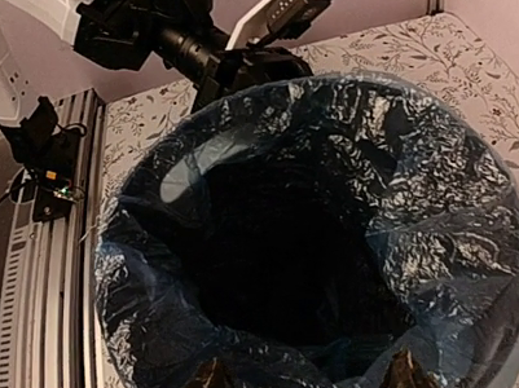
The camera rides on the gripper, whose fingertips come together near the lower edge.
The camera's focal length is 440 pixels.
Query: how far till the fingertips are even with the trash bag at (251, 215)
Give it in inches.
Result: 8.6
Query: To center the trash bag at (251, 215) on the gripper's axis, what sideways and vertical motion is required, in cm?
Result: left by 3.8, then down by 9.7
